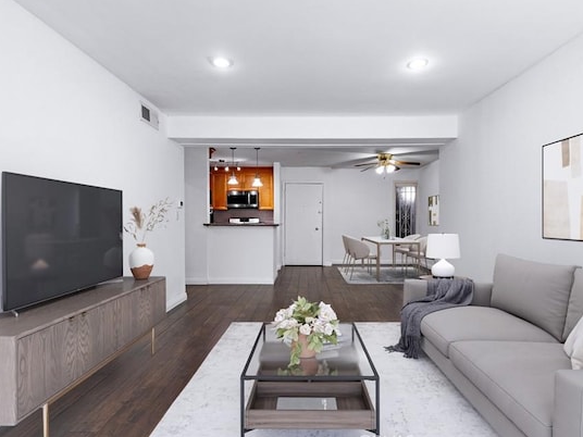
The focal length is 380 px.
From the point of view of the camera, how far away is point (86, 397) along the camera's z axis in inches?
102

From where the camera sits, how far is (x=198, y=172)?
6919 millimetres

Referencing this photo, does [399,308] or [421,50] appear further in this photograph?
[399,308]

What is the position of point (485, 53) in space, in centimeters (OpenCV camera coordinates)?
(160, -136, 307)

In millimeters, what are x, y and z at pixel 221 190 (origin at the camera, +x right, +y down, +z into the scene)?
(-1768, -701, 9683)

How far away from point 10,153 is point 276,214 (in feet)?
21.1

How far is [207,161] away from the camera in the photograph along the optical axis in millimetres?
6945

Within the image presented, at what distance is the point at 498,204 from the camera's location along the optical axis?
3.89m

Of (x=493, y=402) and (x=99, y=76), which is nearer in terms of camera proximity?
(x=493, y=402)

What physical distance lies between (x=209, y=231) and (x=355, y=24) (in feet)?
16.3

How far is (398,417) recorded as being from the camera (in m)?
2.21

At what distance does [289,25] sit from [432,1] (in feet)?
3.12

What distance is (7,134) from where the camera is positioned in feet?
7.86

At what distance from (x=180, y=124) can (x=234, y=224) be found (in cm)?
232

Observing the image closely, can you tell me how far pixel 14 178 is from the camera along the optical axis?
210cm

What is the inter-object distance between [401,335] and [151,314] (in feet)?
7.13

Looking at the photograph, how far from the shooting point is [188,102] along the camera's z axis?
176 inches

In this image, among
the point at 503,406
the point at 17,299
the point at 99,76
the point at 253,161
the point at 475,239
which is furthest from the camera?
the point at 253,161

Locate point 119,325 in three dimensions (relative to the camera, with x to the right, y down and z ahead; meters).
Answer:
(-1.23, 0.77, 2.76)

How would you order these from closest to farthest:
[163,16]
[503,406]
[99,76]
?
[503,406], [163,16], [99,76]

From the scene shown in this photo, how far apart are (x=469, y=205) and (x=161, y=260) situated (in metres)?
3.82

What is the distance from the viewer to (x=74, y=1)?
7.99 ft

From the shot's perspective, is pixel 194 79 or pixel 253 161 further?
pixel 253 161
